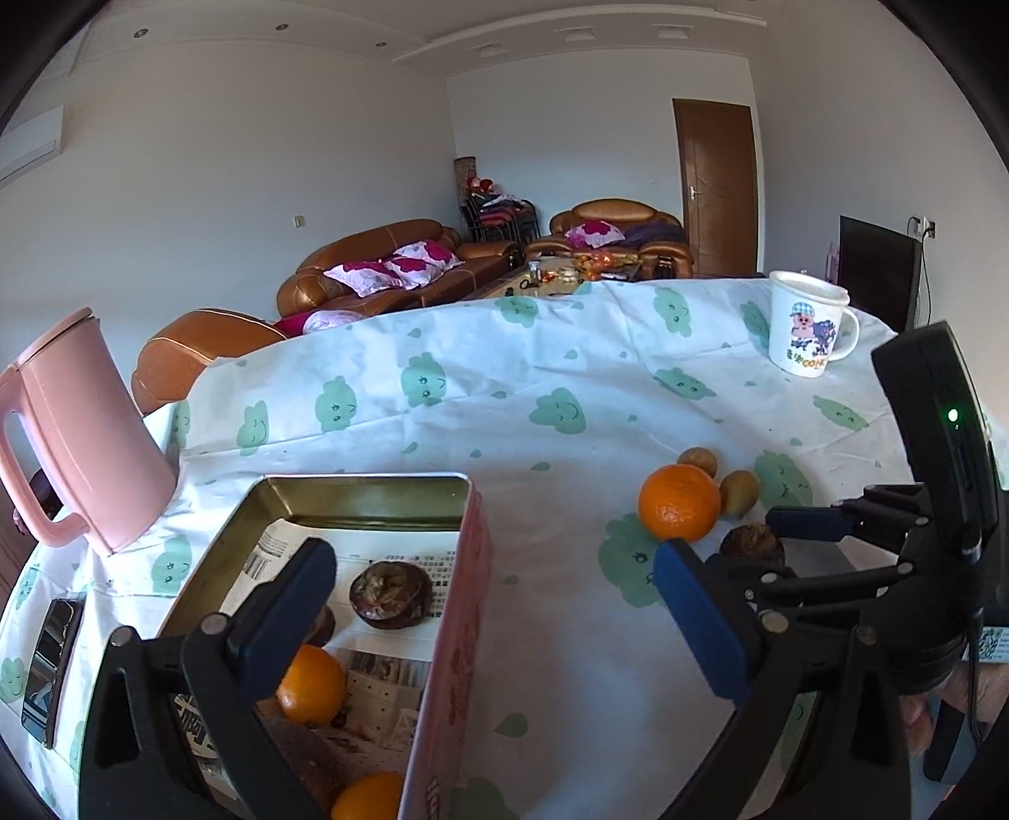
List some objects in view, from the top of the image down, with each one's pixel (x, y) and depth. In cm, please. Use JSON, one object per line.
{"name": "brown wooden door", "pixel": [717, 151], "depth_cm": 274.8}
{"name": "pink and white pillow", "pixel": [594, 234], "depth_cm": 307.8}
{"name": "pink and white pillow", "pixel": [431, 251], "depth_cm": 284.9}
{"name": "brown leather sofa", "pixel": [662, 259], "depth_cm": 281.9}
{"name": "pink and white pillow", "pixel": [414, 273], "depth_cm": 249.5}
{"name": "pink and white pillow", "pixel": [365, 279], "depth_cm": 217.4}
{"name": "pink and white pillow", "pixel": [294, 325], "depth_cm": 131.1}
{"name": "brown leather sofa", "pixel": [168, 365], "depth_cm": 99.7}
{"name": "small brown kiwi", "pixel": [702, 458], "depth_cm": 21.4}
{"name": "small brown kiwi", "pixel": [740, 489], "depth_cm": 19.0}
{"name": "orange fruit", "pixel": [683, 501], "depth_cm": 17.7}
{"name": "dark brown round fruit", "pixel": [387, 595], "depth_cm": 16.4}
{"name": "small brown kiwi", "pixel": [323, 628], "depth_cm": 16.1}
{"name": "orange fruit", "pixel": [311, 690], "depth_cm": 12.0}

